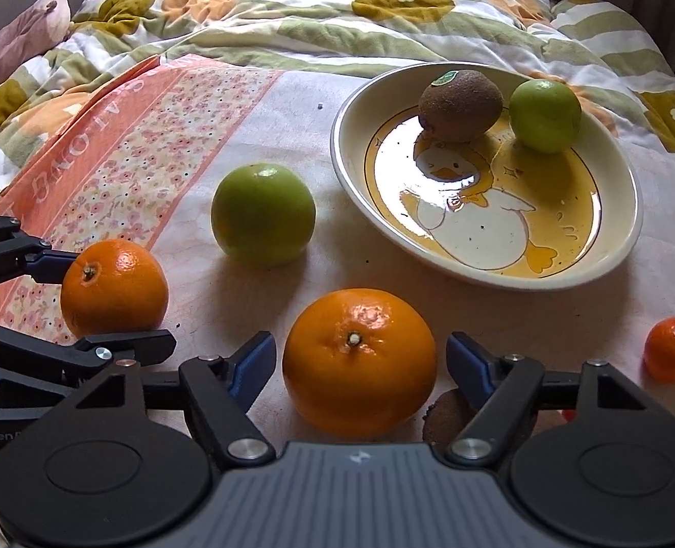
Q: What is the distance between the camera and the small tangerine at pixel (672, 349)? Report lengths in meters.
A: ~0.135 m
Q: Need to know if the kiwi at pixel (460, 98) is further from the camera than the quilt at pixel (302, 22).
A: no
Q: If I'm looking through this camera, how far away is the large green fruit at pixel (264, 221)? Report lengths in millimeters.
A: ~175 mm
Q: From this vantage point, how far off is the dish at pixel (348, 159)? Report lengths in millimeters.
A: ~209 mm
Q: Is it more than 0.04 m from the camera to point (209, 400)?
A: yes
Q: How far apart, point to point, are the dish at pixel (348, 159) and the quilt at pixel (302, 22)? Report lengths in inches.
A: ~26.8 in
